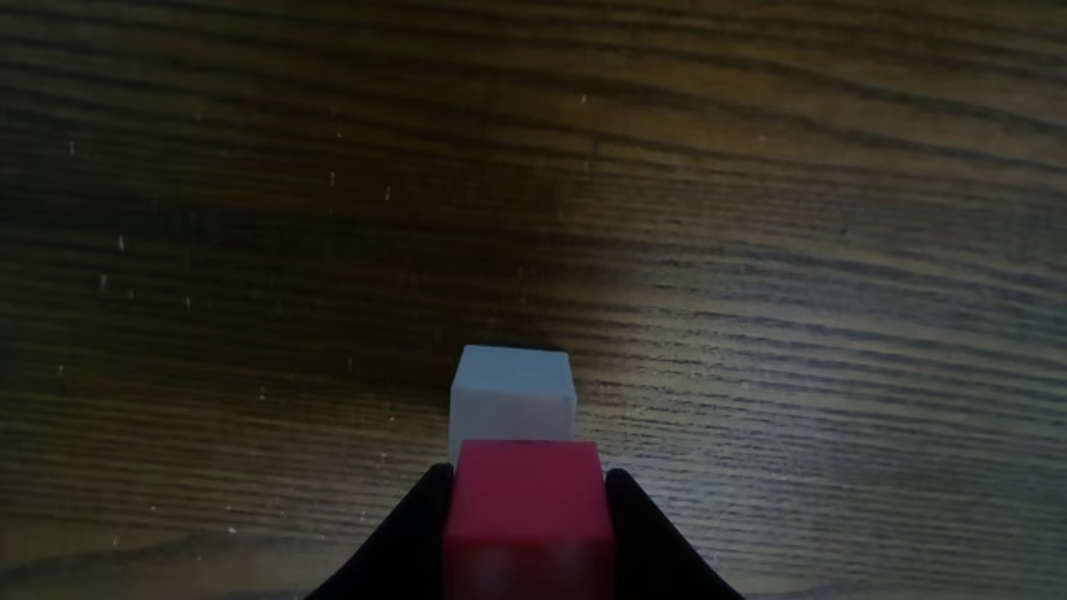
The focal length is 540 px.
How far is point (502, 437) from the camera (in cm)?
10.6
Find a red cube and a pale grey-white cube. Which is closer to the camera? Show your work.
Red cube: pixel (525, 515), depth ≈ 8.0 cm
Pale grey-white cube: pixel (514, 392), depth ≈ 10.7 cm
Compare the depths: 8.0 < 10.7
Answer: red cube
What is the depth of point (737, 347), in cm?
13.4
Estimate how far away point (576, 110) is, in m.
0.12
